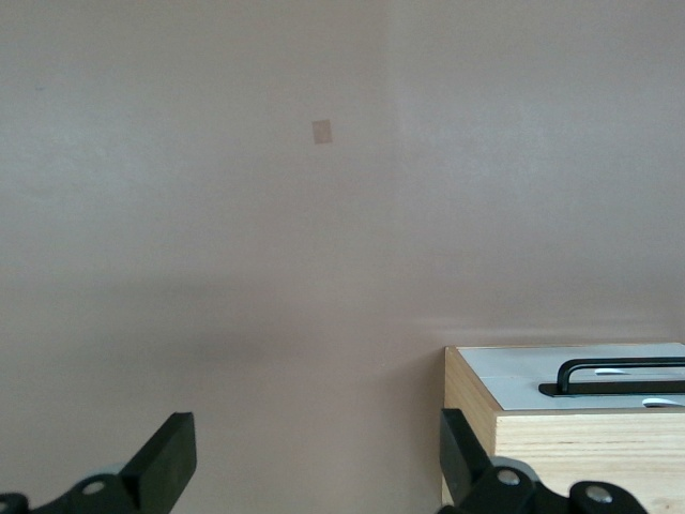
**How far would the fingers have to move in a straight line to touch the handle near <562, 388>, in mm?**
359

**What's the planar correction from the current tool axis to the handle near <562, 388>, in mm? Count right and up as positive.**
[234, -92]

